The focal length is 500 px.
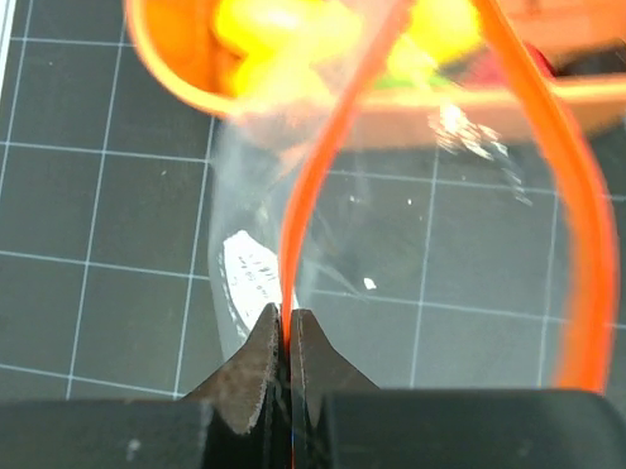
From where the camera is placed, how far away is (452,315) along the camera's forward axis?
42.7 centimetres

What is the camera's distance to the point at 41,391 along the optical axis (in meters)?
0.452

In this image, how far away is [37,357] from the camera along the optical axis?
18.01 inches

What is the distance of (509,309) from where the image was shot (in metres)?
0.423

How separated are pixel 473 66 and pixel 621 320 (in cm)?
24.3

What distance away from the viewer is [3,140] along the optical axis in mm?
489

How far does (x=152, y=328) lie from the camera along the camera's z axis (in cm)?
45.1

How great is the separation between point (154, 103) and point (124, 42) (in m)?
0.071

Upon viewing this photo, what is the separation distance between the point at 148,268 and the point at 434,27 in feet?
1.036

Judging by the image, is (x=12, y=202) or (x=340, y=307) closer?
(x=340, y=307)

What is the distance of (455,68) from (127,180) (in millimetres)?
306

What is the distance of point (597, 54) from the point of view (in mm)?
410

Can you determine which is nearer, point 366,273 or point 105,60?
point 366,273

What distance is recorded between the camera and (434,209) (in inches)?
17.14

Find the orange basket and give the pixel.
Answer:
[185, 76]

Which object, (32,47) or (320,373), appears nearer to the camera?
(320,373)

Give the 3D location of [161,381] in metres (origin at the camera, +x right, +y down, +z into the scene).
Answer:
(-0.139, 0.134, 0.443)

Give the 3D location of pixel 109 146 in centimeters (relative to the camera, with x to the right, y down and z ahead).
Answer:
(-19.6, -8.5, 47.7)

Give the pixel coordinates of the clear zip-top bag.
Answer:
(400, 285)
